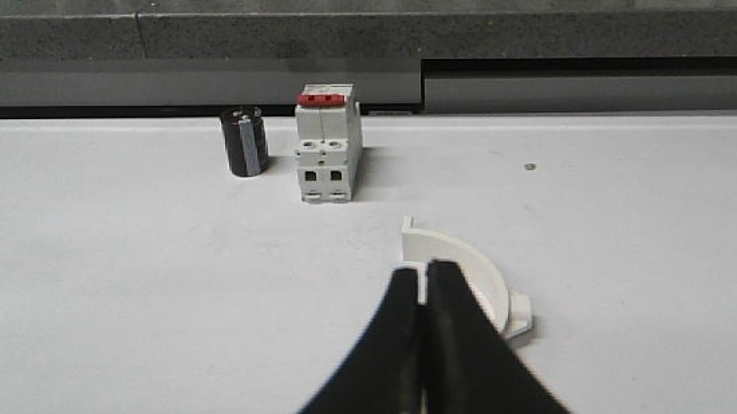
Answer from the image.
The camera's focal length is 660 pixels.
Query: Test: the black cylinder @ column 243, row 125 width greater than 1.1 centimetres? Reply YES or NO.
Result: YES
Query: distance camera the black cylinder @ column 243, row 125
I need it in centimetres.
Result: 47.7 centimetres
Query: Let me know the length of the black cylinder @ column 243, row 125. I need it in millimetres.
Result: 52 millimetres
